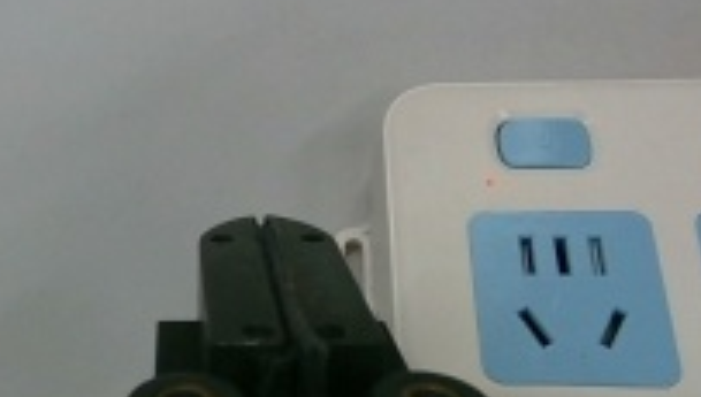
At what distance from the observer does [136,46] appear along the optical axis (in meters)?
0.207

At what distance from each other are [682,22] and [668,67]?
16 millimetres

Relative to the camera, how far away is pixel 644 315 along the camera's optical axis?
152 mm

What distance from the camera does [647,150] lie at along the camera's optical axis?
0.554 ft

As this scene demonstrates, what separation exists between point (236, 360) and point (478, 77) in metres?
0.146

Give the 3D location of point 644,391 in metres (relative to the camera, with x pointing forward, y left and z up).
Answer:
(0.146, -0.052, -0.035)

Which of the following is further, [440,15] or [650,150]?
[440,15]

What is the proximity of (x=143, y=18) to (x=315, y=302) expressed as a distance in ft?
0.486

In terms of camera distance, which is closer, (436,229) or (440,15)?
(436,229)

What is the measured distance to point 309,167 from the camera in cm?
19.4

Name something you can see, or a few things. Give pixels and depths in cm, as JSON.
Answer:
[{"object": "end button", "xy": [543, 143], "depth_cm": 16.7}]

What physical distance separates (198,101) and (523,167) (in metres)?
0.086

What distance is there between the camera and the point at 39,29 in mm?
207

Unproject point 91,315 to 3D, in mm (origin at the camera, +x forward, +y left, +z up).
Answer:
(171, 62, -28)

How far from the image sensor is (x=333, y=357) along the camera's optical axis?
0.080m

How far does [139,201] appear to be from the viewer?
185 millimetres

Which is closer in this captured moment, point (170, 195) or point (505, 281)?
point (505, 281)

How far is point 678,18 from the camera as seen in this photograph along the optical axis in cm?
22.3
